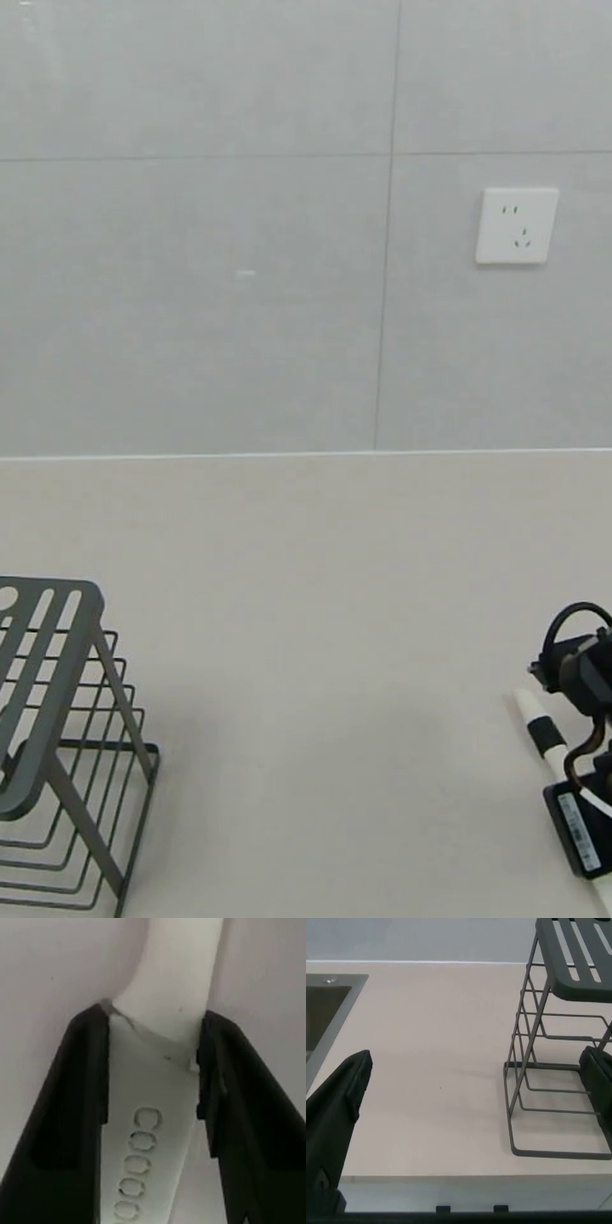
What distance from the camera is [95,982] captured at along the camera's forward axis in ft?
0.38

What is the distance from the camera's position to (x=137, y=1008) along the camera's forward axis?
113 mm

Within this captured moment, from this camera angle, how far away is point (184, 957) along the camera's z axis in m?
0.11

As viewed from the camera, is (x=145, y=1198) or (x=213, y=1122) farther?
(x=145, y=1198)

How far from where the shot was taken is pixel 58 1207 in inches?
2.77

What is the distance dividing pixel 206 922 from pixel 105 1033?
0.03m

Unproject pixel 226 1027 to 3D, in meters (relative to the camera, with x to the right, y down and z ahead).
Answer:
(0.016, -0.010, 0.110)

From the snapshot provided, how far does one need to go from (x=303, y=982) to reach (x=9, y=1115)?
0.08 meters

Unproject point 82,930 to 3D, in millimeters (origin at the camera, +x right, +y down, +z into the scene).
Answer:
(-17, -33, 110)

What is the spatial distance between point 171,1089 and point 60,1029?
32 mm

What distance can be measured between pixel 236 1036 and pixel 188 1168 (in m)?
0.05

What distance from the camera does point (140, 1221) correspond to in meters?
0.14

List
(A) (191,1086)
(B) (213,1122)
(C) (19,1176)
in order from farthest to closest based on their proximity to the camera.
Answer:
(A) (191,1086)
(B) (213,1122)
(C) (19,1176)

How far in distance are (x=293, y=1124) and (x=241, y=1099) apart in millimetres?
10

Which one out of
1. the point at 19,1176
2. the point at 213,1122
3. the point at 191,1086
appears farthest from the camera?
the point at 191,1086

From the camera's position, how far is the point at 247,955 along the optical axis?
0.12 m

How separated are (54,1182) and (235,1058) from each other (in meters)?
0.05

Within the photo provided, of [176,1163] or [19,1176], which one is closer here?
[19,1176]

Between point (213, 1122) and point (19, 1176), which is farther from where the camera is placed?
point (213, 1122)

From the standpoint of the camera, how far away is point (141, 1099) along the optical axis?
123mm

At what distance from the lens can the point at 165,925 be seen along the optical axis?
105 mm

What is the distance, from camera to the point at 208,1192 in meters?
0.14

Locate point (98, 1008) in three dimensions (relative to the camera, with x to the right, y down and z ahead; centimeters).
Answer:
(-1.4, -1.6, 11.7)
